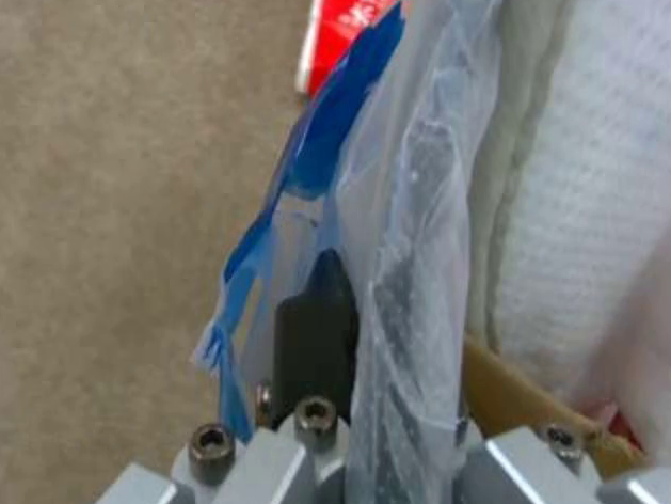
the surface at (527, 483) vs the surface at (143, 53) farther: The surface at (143, 53)
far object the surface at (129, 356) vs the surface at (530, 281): The surface at (129, 356)
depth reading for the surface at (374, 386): 0.09 meters
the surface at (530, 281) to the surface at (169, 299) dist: 0.31 meters
